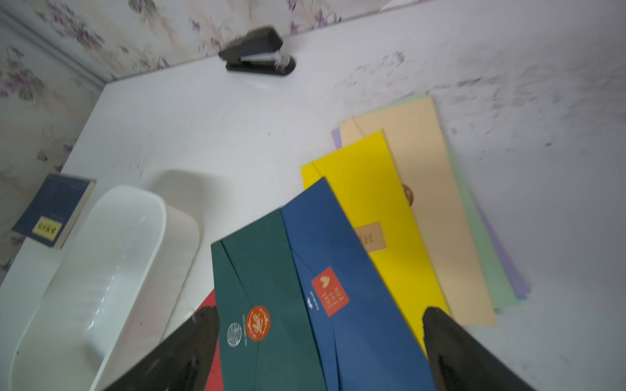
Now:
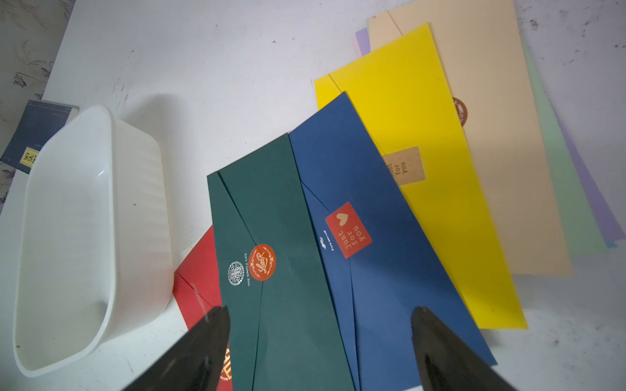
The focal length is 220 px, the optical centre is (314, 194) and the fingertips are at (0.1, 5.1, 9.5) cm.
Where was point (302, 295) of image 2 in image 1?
[293, 352]
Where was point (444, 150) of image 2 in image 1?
[398, 224]
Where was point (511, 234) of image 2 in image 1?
[452, 291]
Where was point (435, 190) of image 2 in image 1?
[395, 256]
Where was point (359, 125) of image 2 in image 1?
[335, 203]
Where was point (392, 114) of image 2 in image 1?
[360, 196]
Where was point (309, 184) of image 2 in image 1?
[297, 251]
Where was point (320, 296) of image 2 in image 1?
[308, 352]
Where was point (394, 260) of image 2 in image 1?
[368, 316]
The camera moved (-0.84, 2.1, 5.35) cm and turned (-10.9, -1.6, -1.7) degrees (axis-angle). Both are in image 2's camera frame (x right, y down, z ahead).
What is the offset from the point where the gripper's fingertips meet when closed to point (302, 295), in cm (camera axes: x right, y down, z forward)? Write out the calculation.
Match in image 1: (293, 352)
Lens distortion: small
With the camera's turn undone = (293, 352) rotated by (10.9, 1.6, 1.7) degrees = (297, 295)
Disparity in x = 297 - 302 = -5 px, too small to triangulate
Depth by eye ~ 19.0 cm
Right of the camera ~ -1.1 cm
Down from the camera ~ 8.2 cm
From the fingertips = (right, down, depth) - fingertips = (-1.1, 8.2, 19.0) - (0.1, 5.1, 9.5) = (-1.2, 3.1, 9.5) cm
If I closed now, would that point be between the fingertips? no
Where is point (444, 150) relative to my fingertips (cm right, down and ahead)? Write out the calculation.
Match in image 1: (398, 224)
Lens distortion: small
With the camera's turn undone = (398, 224) rotated by (10.9, 1.6, 1.7) degrees = (404, 185)
Disparity in x = 404 - 444 = -40 px
Pixels from centre = 404 - 314 = 90 px
Depth = (focal length * move right - pixels from centre * move ahead) / disparity = (220 * (-0.84) - 90 * 5.35) / (-40) = (-184.8 - 481.5) / (-40) = -666.3 / (-40) = 16.7 cm
Right of the camera ~ 9.9 cm
Down from the camera ~ -3.1 cm
From the fingertips = (right, down, depth) - fingertips = (9.9, -3.1, 16.7) - (0.1, 5.1, 9.5) = (9.8, -8.2, 7.2) cm
If I closed now, would that point be between the fingertips? no
